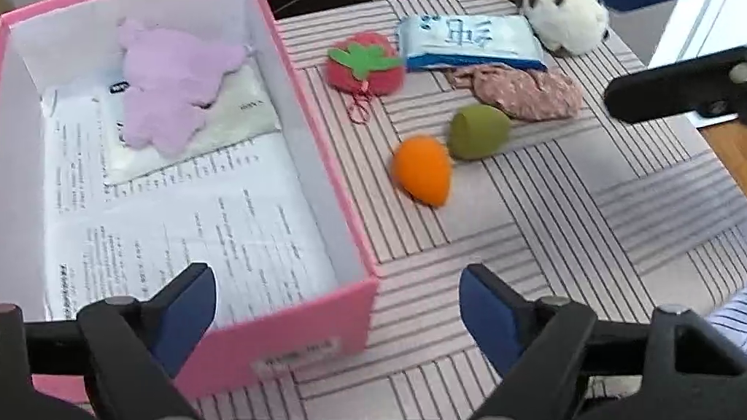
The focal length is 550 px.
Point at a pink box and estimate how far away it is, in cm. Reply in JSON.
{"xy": [63, 41], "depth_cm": 38.4}
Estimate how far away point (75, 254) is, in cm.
34.1
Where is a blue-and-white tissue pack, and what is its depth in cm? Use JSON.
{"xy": [432, 41], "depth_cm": 44.6}
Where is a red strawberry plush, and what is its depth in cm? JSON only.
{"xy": [363, 64], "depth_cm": 41.6}
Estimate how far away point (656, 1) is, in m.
0.165
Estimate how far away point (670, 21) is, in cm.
88.0
